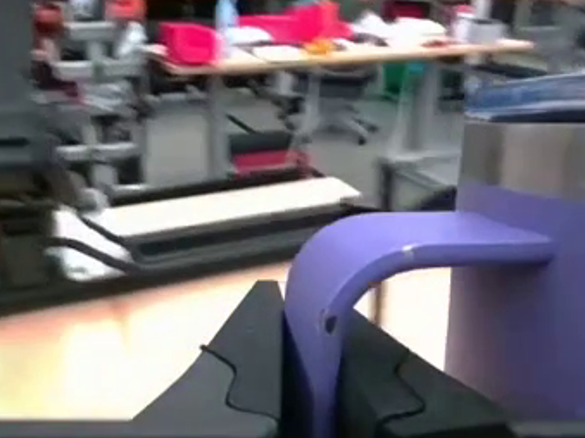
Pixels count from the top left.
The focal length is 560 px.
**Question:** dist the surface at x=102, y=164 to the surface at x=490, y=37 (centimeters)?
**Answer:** 184.3 centimeters

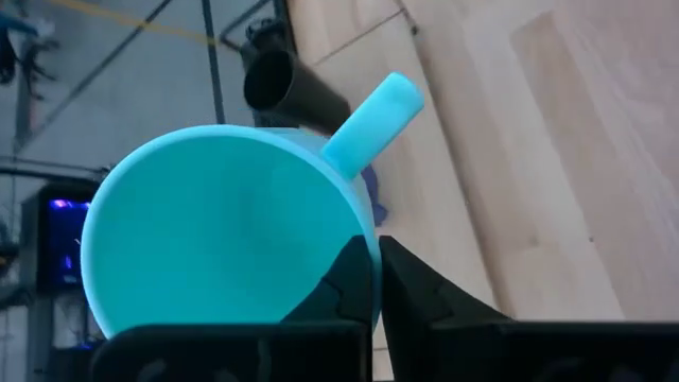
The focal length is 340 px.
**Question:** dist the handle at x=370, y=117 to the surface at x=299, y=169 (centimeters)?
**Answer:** 4.9 centimeters

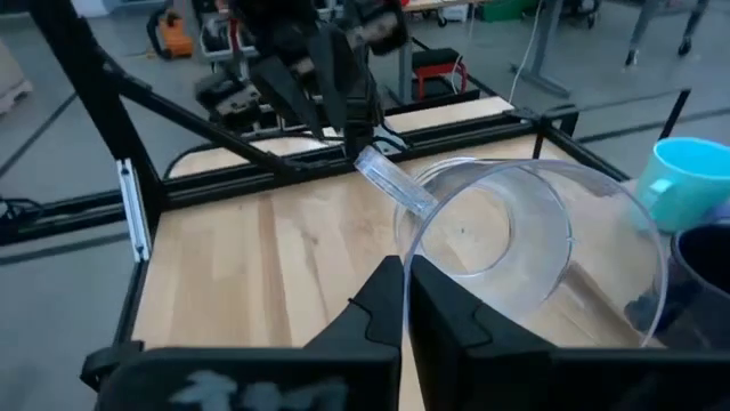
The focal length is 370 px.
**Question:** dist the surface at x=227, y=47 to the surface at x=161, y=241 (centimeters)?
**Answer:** 168.1 centimeters

